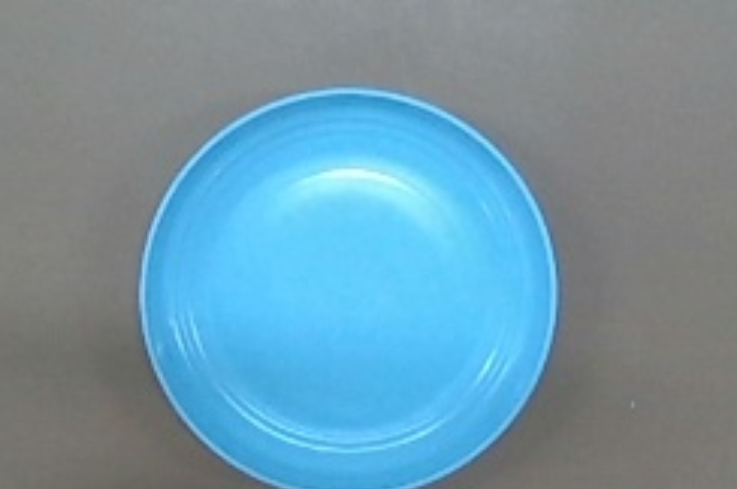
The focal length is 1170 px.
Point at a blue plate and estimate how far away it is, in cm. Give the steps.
Pixel: (348, 297)
Edges: (140, 294), (557, 294)
Size in pixels = 557 - 140 = 417 px
Real size: about 19.8 cm
Depth = focal length * real size / size in pixels = 1170 * 19.8 / 417 = 55.6 cm
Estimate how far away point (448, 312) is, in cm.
57.3
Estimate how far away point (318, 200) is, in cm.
56.5
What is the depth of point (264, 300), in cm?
57.1
